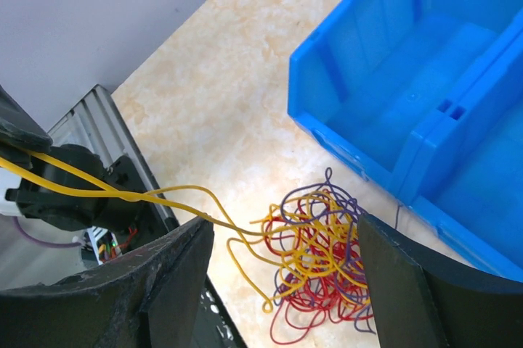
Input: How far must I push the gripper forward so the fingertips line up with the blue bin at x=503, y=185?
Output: That'd be 10.2 cm.
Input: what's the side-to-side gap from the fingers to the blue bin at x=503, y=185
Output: Looks like 20.1 cm right.
